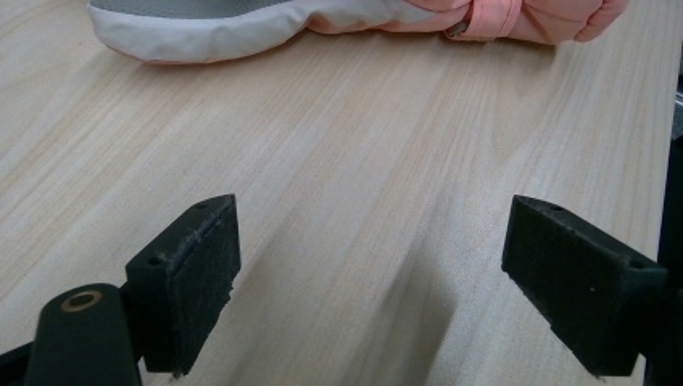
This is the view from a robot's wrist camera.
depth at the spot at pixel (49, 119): 12.7 cm.
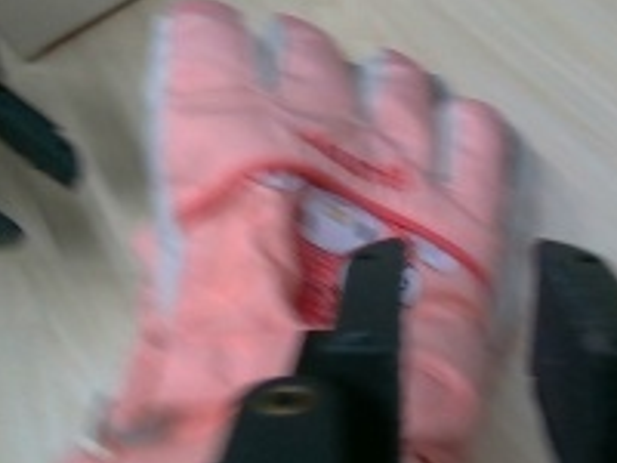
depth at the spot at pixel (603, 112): 25.1 cm.
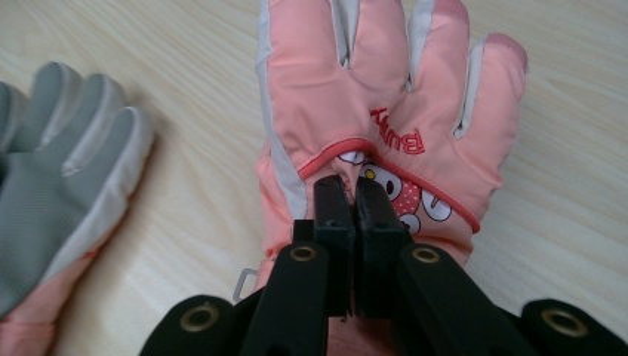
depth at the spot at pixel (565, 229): 15.7 cm.
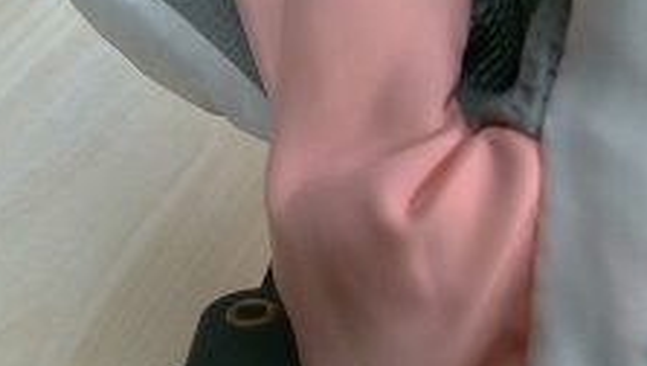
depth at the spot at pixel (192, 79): 8.7 cm.
